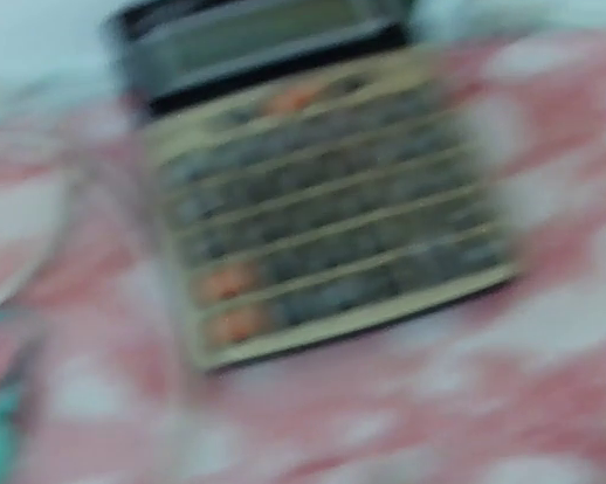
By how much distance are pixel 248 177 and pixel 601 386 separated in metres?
0.177

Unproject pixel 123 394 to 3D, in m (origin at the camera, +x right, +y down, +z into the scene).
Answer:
(-0.075, 0.064, 0.318)

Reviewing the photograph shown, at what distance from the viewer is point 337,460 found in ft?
0.981

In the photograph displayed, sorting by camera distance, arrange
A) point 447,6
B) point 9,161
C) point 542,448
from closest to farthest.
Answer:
1. point 542,448
2. point 9,161
3. point 447,6

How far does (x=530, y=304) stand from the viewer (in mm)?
325

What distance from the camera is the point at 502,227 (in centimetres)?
32.5

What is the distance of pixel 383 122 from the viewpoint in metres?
0.347

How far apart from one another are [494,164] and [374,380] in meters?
0.121

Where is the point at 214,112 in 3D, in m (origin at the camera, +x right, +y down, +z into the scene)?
(-0.039, -0.059, 0.355)

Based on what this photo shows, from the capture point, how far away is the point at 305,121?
350 mm

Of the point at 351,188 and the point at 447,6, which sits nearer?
the point at 351,188

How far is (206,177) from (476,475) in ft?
0.556

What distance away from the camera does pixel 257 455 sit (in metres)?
0.302

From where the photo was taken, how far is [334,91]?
35.6 cm

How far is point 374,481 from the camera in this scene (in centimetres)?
29.4

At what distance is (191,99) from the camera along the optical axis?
0.358 meters

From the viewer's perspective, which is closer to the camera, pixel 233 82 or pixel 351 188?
pixel 351 188

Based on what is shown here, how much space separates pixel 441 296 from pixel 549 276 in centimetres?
5.7

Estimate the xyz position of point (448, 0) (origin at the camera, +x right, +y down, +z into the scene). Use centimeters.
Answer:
(8.8, -13.4, 41.5)

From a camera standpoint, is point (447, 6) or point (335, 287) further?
point (447, 6)

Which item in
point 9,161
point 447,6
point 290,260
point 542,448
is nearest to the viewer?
point 542,448

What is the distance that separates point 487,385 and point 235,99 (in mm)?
167

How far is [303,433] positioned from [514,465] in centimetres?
8.8
